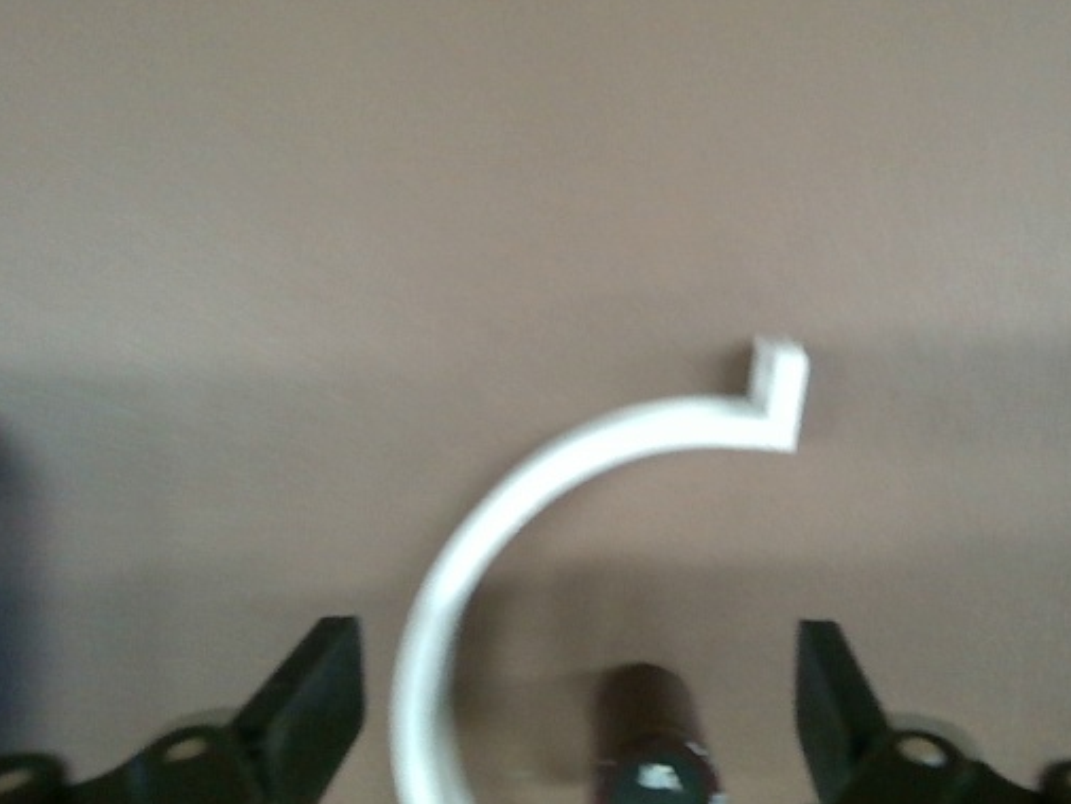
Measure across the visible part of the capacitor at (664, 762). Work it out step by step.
Actual size ≈ 2.6 cm
Edge pixels: (595, 764), (712, 762)
Size in the image = √((712 − 595)² + (764 − 762)²) = 117 px
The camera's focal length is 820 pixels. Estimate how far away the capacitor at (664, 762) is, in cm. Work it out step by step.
Distance from the camera = focal length × actual size / size in the image = 820 × 2.6 / 117 = 18.2 cm
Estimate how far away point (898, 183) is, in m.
0.230
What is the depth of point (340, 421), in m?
0.224
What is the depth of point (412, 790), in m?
0.201
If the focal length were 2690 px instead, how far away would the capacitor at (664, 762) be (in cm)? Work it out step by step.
Distance from the camera = focal length × actual size / size in the image = 2690 × 2.6 / 117 = 59.8 cm
